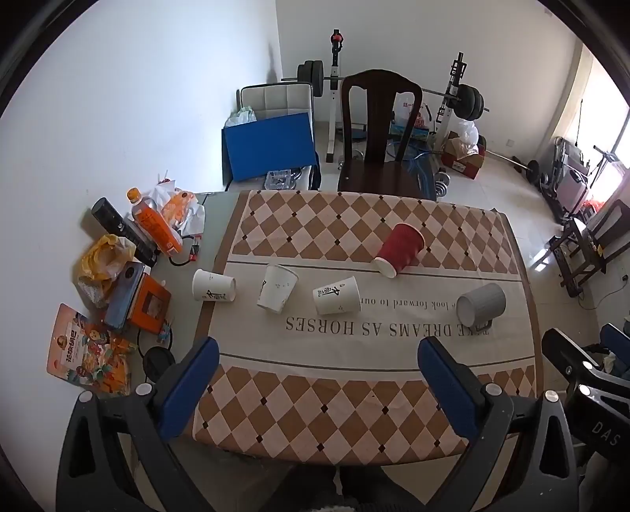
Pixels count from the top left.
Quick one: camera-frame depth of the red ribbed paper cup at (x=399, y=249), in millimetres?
514 mm.
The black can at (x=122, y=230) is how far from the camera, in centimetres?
44 cm.
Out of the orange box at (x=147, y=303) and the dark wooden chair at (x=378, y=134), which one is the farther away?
The dark wooden chair.
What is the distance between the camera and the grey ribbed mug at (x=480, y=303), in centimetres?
43 cm.
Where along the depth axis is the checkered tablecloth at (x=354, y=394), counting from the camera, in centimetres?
43 cm.
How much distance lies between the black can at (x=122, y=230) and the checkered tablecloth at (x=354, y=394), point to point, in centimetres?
65 cm.
